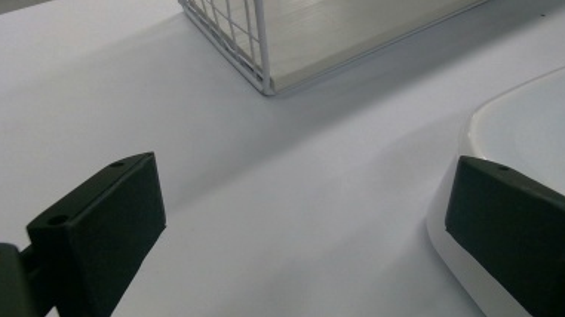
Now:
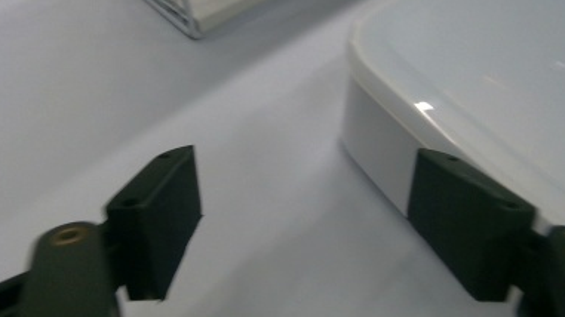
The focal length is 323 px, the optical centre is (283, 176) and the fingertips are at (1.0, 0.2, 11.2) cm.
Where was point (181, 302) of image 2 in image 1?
out of view
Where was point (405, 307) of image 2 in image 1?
out of view
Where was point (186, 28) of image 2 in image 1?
[259, 85]
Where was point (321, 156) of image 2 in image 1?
[397, 245]
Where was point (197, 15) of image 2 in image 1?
[274, 74]
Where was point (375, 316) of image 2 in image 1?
out of view
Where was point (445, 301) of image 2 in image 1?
out of view
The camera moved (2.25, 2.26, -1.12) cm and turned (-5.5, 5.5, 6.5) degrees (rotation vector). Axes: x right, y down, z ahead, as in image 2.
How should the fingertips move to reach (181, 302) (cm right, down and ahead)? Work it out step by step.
In image 1: out of view, so can't triangulate
Depth ≈ 13.4 cm
Right of the camera = (x - centre x) · depth / focal length = (181 - 283) · 13.4 / 323 = -4.2 cm
Down from the camera = (y - centre y) · depth / focal length = (302 - 176) · 13.4 / 323 = 5.2 cm
Offset = (right, down, depth) - fingertips = (-4.2, 5.2, 13.4) - (1.0, 0.2, 11.2) = (-5.2, 5.0, 2.2) cm
Between the fingers? no
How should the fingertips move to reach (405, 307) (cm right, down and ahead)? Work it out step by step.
In image 1: out of view, so can't triangulate
Depth ≈ 13.0 cm
Right of the camera = (x - centre x) · depth / focal length = (405 - 283) · 13.0 / 323 = 4.9 cm
Down from the camera = (y - centre y) · depth / focal length = (307 - 176) · 13.0 / 323 = 5.3 cm
Offset = (right, down, depth) - fingertips = (4.9, 5.3, 13.0) - (1.0, 0.2, 11.2) = (3.9, 5.1, 1.8) cm
Between the fingers? no
